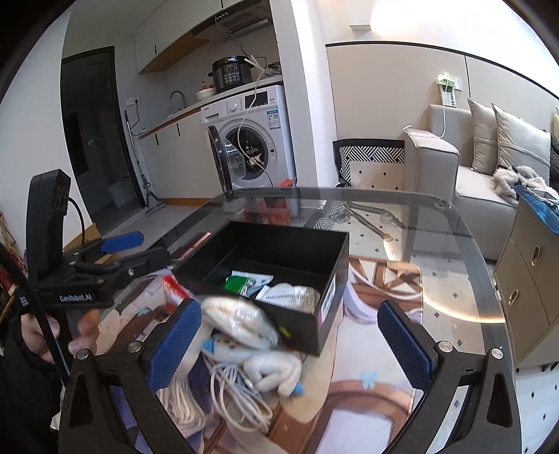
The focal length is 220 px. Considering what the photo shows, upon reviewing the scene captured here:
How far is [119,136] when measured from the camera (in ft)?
5.013

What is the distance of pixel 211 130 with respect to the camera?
3.096 ft

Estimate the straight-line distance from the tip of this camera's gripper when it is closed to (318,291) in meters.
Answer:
0.136

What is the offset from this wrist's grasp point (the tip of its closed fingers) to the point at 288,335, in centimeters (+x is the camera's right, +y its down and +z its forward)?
(-0.3, 5.0, 5.7)

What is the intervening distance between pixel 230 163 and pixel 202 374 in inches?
40.57

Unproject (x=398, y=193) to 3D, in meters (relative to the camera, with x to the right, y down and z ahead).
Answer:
(0.275, -0.123, 0.487)

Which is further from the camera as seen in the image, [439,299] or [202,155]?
[202,155]

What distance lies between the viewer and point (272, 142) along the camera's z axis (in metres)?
1.114

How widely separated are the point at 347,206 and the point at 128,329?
0.522 meters

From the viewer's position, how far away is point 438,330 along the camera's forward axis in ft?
0.593

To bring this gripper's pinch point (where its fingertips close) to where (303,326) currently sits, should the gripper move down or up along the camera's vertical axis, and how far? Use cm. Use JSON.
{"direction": "down", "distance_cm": 3.3}

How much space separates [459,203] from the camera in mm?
673

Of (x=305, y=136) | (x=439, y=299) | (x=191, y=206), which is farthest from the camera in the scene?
(x=191, y=206)

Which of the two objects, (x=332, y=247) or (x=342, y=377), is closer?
(x=342, y=377)

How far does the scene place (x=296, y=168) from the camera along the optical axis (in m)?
1.189

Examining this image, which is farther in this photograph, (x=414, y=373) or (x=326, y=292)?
(x=326, y=292)

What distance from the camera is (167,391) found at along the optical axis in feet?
0.476

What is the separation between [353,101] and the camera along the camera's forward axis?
1.249m

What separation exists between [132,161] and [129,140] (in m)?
0.237

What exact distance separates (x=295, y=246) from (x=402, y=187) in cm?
151.3

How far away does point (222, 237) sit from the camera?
294mm

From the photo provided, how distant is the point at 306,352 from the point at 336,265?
0.303 ft

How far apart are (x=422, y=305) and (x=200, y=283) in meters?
0.252

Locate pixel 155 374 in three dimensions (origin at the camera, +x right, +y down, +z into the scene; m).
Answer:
(-0.048, 0.048, 0.055)

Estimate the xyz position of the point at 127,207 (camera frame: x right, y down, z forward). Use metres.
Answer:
(-2.196, -0.467, 2.258)

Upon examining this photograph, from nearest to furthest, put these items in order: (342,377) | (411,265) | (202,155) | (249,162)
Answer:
(342,377)
(411,265)
(249,162)
(202,155)

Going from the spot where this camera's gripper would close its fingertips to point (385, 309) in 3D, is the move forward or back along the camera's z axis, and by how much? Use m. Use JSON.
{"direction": "back", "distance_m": 0.031}
